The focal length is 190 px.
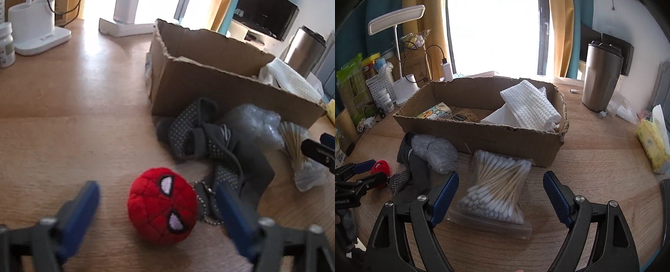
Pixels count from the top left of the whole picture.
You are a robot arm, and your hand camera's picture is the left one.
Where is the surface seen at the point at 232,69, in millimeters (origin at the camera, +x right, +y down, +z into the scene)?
(108, -109, 278)

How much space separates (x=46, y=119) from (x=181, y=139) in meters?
0.125

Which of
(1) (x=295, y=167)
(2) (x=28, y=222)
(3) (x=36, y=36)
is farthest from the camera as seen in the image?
(3) (x=36, y=36)

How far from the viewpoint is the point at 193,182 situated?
149 millimetres

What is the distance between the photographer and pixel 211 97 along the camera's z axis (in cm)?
16.6

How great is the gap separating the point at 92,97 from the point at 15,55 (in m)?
0.177

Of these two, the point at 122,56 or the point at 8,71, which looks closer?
the point at 8,71

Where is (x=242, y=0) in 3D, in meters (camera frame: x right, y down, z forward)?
(0.728, -1.260, 1.276)

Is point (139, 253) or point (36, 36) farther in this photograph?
point (36, 36)

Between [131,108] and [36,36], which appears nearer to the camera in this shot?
[131,108]

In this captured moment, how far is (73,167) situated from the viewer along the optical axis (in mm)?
126

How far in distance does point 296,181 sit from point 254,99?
107mm

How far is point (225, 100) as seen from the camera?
16.9cm

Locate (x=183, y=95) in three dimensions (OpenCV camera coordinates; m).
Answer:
(0.015, -0.036, 0.163)

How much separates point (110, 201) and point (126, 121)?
8.0 centimetres

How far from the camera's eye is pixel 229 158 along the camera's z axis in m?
0.152

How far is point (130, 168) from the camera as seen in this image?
141 mm

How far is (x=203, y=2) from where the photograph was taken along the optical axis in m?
0.853

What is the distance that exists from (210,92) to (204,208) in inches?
3.89

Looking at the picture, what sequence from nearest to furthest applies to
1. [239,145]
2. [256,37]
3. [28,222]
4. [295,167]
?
[28,222] → [239,145] → [295,167] → [256,37]

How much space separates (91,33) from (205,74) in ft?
0.900

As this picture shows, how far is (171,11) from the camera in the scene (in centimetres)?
110.3

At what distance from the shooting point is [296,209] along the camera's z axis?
156 mm
